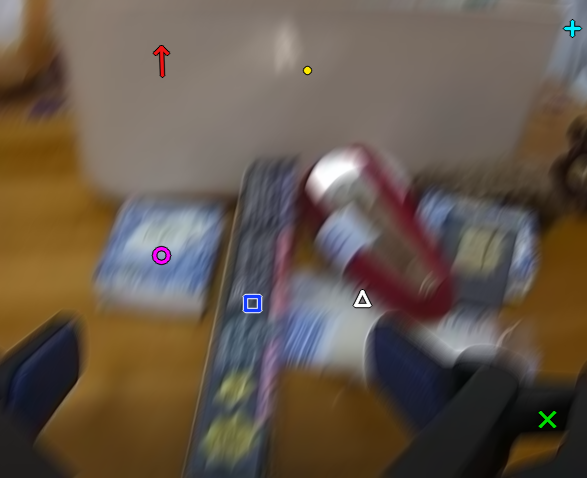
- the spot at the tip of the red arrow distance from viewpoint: 23.4 centimeters
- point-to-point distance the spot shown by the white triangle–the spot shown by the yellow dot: 10.5 centimeters
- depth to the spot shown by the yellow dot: 25.8 centimeters
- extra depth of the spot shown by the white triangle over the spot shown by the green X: 14.5 centimeters
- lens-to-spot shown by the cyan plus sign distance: 67.5 centimeters
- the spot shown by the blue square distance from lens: 21.7 centimeters
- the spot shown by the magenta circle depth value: 25.0 centimeters
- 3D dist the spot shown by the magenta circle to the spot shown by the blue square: 5.6 centimeters
